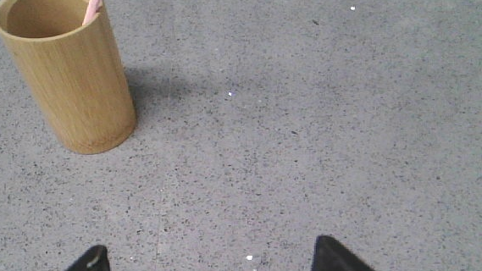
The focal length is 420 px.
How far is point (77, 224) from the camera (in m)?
0.344
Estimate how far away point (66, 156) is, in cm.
38.9
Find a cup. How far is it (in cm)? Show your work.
Location: (67, 59)
Edges: (30, 87), (114, 41)
Span in pixels = √((114 − 30)² + (87 − 41)²) = 96 px
True span ≈ 7.4 cm
Distance from the camera = focal length × true span ÷ span in pixels = 420 × 7.4 ÷ 96 = 32.4 cm
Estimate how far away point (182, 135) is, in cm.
39.8
